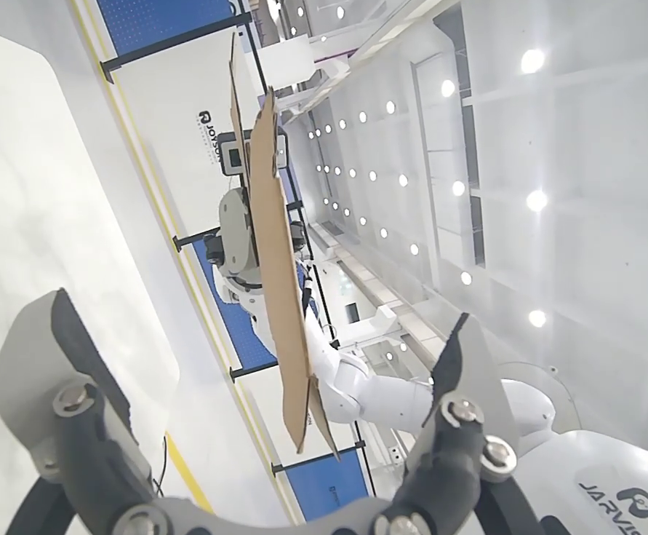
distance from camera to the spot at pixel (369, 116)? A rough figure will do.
Approximately 672 centimetres
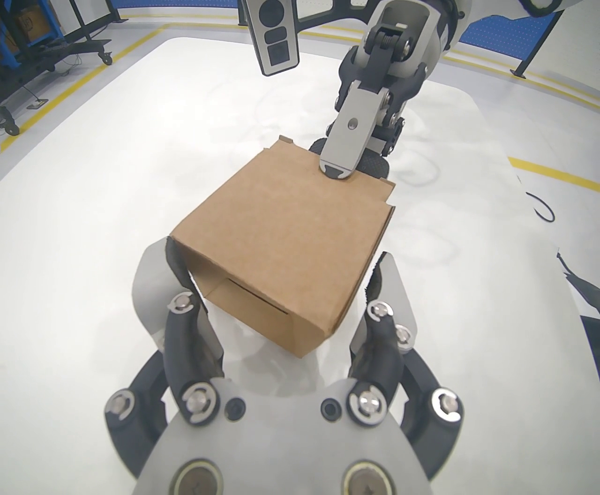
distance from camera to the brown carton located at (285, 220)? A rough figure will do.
Approximately 11 centimetres
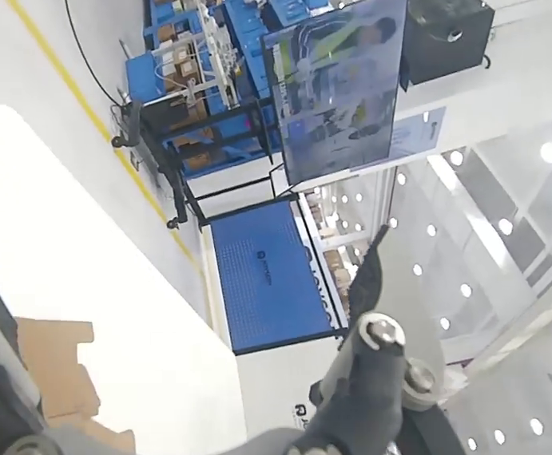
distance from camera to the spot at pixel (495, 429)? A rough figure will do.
Approximately 636 centimetres
